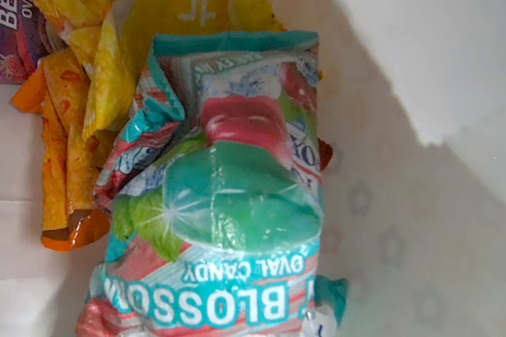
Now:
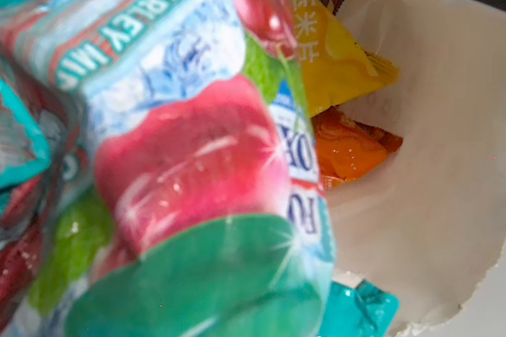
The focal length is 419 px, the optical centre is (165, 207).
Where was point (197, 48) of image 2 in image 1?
moved
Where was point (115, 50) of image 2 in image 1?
moved
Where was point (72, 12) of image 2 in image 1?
moved
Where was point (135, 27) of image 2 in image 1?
moved
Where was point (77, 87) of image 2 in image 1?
moved
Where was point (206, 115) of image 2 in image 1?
moved
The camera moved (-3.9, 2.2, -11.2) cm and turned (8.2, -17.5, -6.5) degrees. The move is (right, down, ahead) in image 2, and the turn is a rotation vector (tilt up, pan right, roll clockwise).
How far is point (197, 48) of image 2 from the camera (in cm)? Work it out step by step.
Same point in image 1: it moved, so can't triangulate
Depth by eye: about 7.0 cm
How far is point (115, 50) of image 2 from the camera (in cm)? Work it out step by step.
Same point in image 1: it moved, so can't triangulate
Depth by eye: about 6.7 cm
